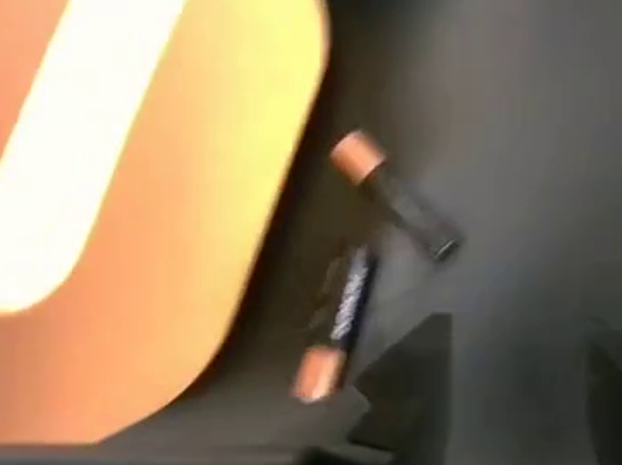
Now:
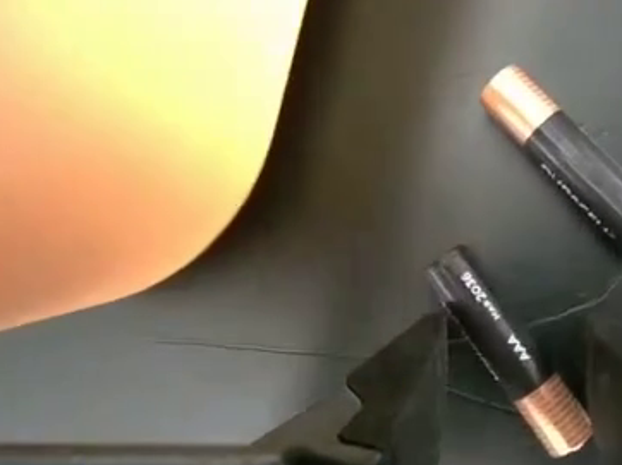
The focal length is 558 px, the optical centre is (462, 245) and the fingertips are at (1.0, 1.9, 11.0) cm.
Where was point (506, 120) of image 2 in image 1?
[348, 172]
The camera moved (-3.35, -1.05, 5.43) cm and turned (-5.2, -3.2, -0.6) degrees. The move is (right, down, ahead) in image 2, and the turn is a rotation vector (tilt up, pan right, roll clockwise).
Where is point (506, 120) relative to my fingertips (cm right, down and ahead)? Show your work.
In image 1: (348, 172)
Lens distortion: small
With the camera's turn undone = (348, 172) rotated by (5.2, 3.2, 0.6) degrees = (380, 120)
Disparity in x = 380 − 506 = -126 px
Pixels from centre = 380 − 462 = -82 px
Depth = (focal length × move right − pixels from centre × move ahead) / disparity = (558 × (-3.35) − (-82) × 5.43) / (-126) = (-1869.3 − (-445.26)) / (-126) = -1424.04 / (-126) = 11.3 cm
Right of the camera = (x − centre x) × depth / focal length = (506 − 462) × 11.3 / 558 = 0.9 cm
Down from the camera = (y − centre y) × depth / focal length = (120 − 245) × 11.3 / 558 = -2.5 cm
Offset = (right, down, depth) − fingertips = (0.9, -2.5, 11.3) − (1.0, 1.9, 11.0) = (-0.1, -4.4, 0.3) cm
Would closing now pinch that exact spot? no
